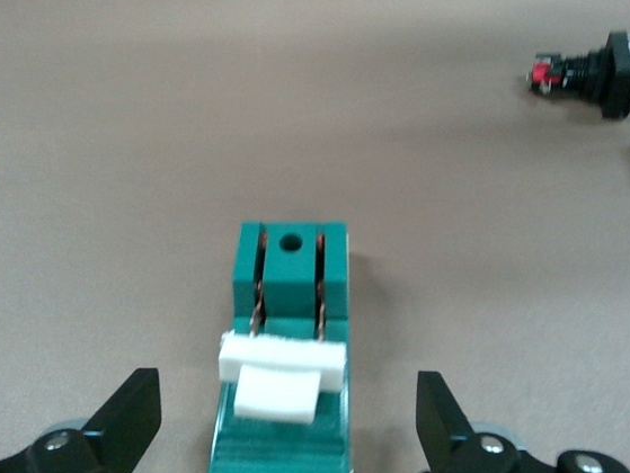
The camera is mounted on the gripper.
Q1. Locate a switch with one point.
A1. (x=289, y=276)

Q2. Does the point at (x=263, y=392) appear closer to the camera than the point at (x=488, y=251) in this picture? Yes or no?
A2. yes

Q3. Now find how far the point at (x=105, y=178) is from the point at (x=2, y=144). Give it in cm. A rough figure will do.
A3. 8

